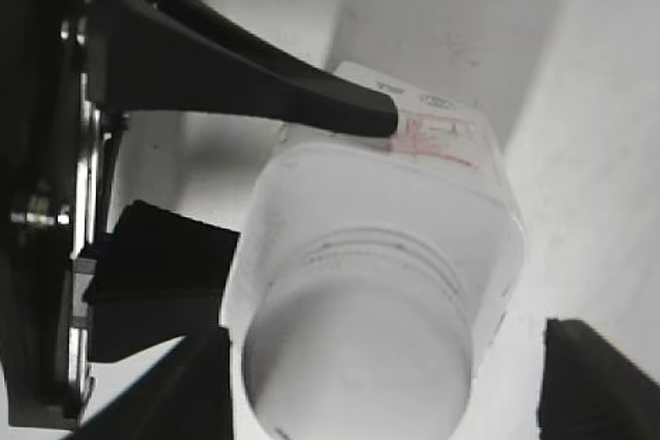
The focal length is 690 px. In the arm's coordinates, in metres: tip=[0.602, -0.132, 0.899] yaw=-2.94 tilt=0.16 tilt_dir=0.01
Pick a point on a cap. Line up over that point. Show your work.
Cap: at (358, 382)
Where the gripper would land: (387, 373)
Offset right in the picture ~ -0.004 m
Offset up in the picture ~ 0.001 m
Picture right, in the arm's axes = (cos(yaw), sin(yaw)) = (cos(-2.94), sin(-2.94)) = (-0.980, -0.200)
Picture up, in the arm's axes = (-sin(yaw), cos(yaw)) = (0.200, -0.980)
Move = offset right * picture right + offset up * picture up = -0.004 * (-0.980, -0.200) + 0.001 * (0.200, -0.980) = (0.004, 0.000) m
Target = tip + move = (0.602, -0.132) + (0.004, 0.000) = (0.606, -0.132) m
Length of the move = sqrt(0.004**2 + 0.000**2) = 0.004 m
Lined up before moving (within 0.02 m)? 0.004 < 0.02, so yes
